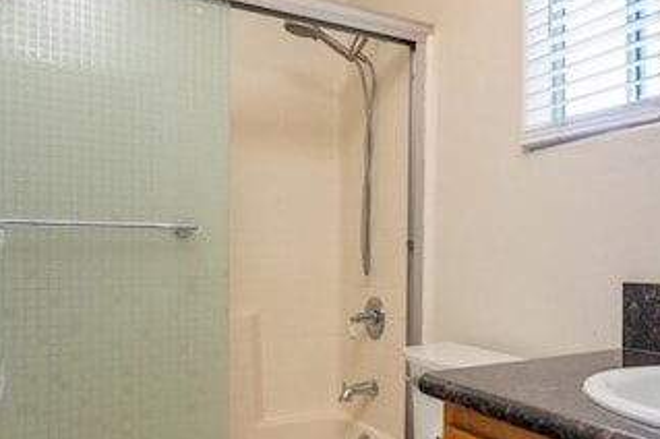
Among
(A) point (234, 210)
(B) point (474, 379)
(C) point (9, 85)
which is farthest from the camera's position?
(A) point (234, 210)

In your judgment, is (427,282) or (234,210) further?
(234,210)

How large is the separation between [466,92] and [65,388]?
1407mm

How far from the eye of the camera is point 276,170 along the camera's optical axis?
2571 mm

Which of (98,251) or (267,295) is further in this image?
(267,295)

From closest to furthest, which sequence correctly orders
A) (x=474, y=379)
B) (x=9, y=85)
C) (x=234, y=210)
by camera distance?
(x=474, y=379), (x=9, y=85), (x=234, y=210)

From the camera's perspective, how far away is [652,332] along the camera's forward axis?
106cm

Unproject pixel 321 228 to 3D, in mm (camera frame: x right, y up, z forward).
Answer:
(-16, -46, 2633)

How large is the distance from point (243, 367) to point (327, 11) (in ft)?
4.51

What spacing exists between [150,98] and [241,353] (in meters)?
1.06

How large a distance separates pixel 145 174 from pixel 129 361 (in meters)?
0.53

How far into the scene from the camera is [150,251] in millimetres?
1814

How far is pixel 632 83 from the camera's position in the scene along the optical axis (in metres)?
1.21

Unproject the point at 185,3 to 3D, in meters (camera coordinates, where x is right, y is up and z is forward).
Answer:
(-0.40, 0.62, 1.85)

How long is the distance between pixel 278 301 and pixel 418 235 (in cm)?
82

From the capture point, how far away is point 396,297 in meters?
2.10

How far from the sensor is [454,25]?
1873 mm

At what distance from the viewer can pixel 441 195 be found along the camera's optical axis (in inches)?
74.5

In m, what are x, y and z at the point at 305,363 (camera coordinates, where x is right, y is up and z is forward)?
(-0.09, -0.63, 2.55)

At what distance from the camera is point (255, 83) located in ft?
8.31

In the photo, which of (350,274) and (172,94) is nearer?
(172,94)

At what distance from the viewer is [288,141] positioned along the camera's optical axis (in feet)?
8.55

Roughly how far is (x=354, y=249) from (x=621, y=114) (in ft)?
4.72
